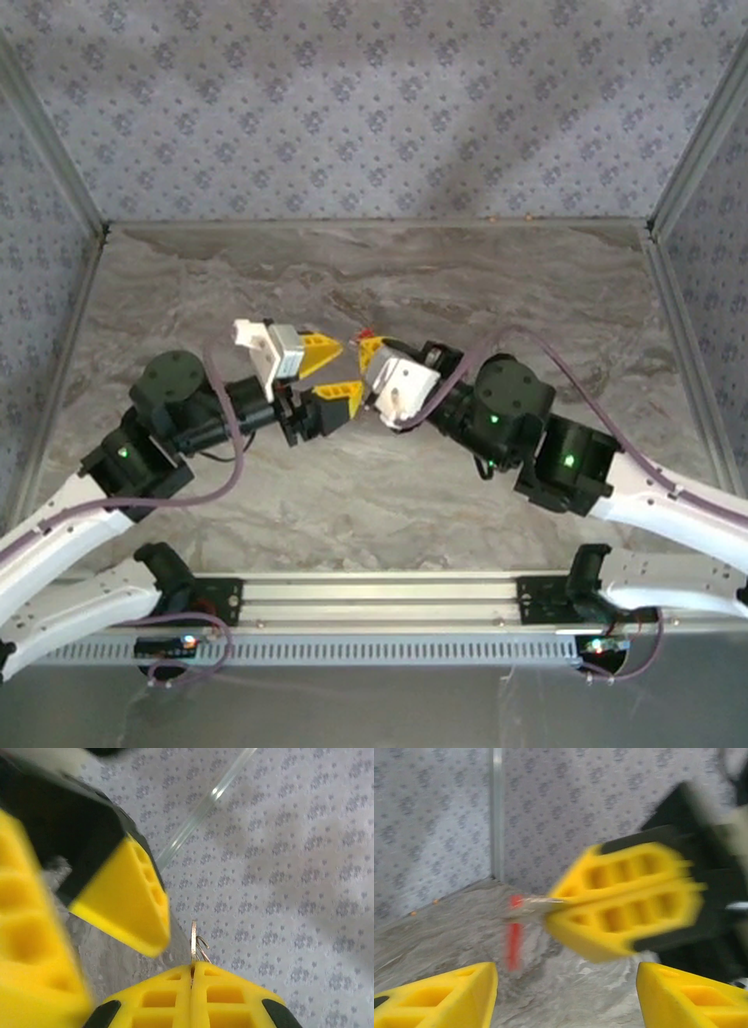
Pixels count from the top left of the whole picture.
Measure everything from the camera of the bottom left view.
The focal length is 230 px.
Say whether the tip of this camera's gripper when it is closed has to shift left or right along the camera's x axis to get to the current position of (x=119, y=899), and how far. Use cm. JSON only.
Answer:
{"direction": "left", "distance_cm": 3.7}

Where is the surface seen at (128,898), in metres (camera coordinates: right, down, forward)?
(-0.032, 0.005, 0.121)

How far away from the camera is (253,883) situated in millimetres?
701

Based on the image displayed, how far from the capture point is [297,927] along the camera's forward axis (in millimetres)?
606

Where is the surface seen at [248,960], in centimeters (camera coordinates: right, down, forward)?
(17.9, 21.6, 67.7)

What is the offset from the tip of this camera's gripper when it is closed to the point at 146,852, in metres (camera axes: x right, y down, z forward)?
(-0.025, -0.057, 0.042)

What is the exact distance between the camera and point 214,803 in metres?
0.83

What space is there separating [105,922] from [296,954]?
23.60 inches

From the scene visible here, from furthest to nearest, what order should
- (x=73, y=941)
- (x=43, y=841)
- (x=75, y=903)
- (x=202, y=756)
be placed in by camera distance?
1. (x=202, y=756)
2. (x=73, y=941)
3. (x=75, y=903)
4. (x=43, y=841)

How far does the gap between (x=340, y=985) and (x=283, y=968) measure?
0.13m

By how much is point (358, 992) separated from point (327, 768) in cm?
56.8

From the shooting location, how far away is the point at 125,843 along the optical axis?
0.12m

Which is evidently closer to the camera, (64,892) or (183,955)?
(64,892)

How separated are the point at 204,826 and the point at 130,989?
82.2cm

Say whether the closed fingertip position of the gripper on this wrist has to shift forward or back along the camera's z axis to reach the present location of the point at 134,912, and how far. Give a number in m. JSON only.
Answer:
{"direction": "forward", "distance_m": 0.028}

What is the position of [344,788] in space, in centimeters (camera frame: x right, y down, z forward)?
(40.3, -25.6, 58.1)

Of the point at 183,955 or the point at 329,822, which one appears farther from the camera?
the point at 183,955

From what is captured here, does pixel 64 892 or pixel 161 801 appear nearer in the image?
pixel 64 892

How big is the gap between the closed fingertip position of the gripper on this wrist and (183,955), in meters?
0.66

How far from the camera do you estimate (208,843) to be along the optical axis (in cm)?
82.6

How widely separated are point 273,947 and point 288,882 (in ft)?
0.62

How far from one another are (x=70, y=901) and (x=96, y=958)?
1.421ft

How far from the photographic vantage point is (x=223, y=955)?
73.1 centimetres

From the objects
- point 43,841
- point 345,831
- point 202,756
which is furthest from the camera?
point 202,756

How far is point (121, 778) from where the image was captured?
0.62 metres

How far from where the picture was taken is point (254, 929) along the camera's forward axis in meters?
0.68

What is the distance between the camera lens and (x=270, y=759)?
71.5cm
